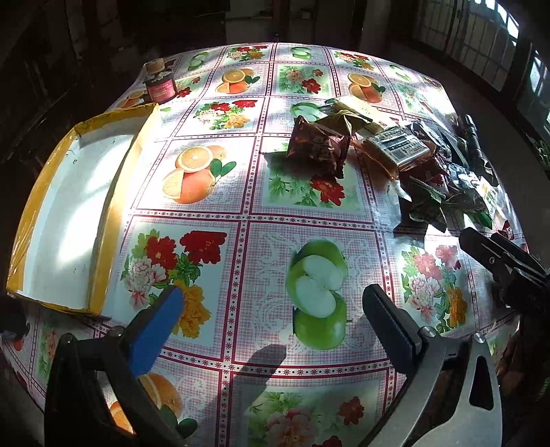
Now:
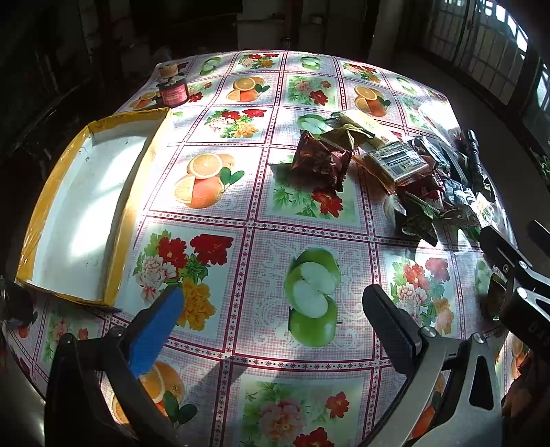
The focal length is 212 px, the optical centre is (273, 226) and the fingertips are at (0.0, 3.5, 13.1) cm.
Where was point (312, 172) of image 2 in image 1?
[309, 159]
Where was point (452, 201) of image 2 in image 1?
[457, 185]
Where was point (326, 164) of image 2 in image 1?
[324, 149]
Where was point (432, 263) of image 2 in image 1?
[442, 250]
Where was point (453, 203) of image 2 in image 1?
[458, 187]
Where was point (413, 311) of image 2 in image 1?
[426, 303]
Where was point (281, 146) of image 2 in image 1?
[275, 135]
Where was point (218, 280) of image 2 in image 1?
[212, 280]
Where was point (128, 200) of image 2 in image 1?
[112, 199]
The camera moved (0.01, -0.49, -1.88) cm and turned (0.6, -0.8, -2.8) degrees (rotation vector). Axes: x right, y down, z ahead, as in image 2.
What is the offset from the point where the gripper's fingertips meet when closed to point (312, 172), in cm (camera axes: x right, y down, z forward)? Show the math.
Same point in image 1: (309, 159)
Lens distortion: small
Corrected for the turn = (309, 159) rotated by (-0.6, 0.8, 2.8) degrees = (315, 163)
Shift in y = 163 − 172 = -9 px, too small to triangulate
Depth by eye ≈ 22.6 cm
Right of the camera ≈ 4.4 cm
Down from the camera ≈ -6.0 cm
From the fingertips = (right, down, depth) − fingertips = (4.4, -6.0, 22.6) − (0.0, 3.5, 13.1) = (4.4, -9.5, 9.5) cm
Between the fingers? no
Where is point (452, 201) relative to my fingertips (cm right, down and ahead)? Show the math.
Same point in image 1: (457, 185)
Lens distortion: too large to triangulate
Depth by eye ≈ 20.2 cm
Right of the camera ≈ 23.5 cm
Down from the camera ≈ -3.4 cm
From the fingertips = (right, down, depth) − fingertips = (23.5, -3.4, 20.2) − (0.0, 3.5, 13.1) = (23.5, -6.9, 7.1) cm
Between the fingers? no
